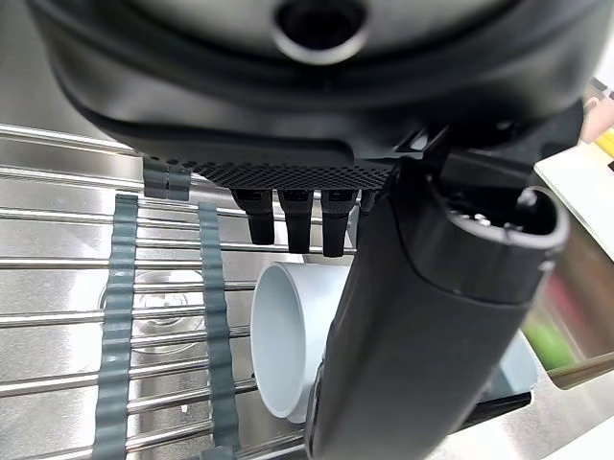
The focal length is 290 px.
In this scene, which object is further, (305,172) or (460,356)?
(305,172)

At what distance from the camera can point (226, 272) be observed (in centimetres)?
21.7

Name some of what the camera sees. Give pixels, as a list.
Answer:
- cup (280,348)

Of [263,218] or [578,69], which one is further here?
[263,218]

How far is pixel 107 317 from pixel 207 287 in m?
0.058

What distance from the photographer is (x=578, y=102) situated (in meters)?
0.054

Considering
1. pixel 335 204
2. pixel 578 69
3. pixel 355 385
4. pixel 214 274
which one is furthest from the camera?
pixel 214 274

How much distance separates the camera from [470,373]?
6.1cm

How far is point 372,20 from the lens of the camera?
4.4 cm

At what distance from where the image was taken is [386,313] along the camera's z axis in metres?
0.060

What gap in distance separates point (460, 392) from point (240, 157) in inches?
2.82

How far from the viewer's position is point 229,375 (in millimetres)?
177

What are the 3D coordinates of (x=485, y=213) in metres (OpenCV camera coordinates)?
(0.031, -0.005, 0.054)

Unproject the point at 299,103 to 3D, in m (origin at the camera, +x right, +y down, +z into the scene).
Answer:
(-0.004, -0.026, 0.055)

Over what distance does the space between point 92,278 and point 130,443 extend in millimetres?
99

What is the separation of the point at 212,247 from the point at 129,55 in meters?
0.186

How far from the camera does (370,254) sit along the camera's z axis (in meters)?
0.062

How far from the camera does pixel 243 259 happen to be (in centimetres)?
22.8
